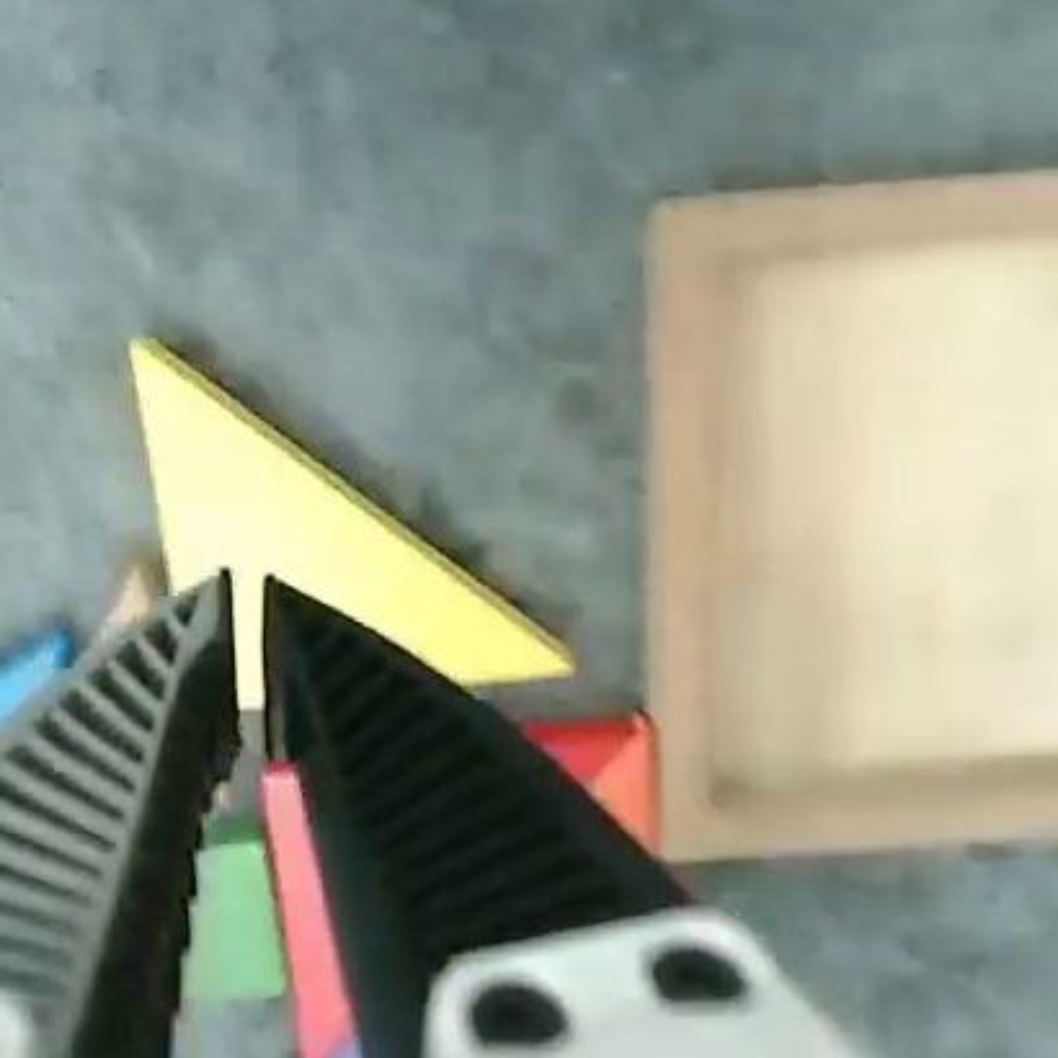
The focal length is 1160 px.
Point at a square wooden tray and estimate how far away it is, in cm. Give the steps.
Pixel: (917, 538)
Edge pixels: (918, 184), (918, 842)
Size in the image = 842 - 184 = 658 px
Real size ≈ 12.2 cm
Distance = focal length · real size / size in the image = 1160 · 12.2 / 658 = 21.5 cm
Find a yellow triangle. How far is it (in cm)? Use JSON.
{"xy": [246, 501], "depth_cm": 20.5}
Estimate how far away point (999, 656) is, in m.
0.219
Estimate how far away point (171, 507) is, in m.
0.206
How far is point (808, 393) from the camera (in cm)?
20.4
